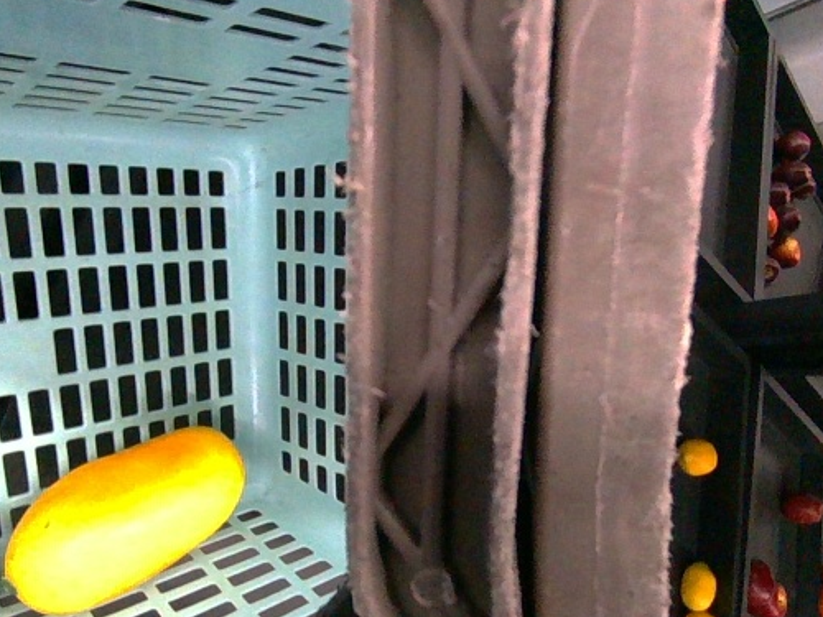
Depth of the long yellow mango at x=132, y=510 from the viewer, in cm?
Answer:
28.2cm
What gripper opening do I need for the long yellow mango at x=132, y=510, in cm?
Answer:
5.7cm
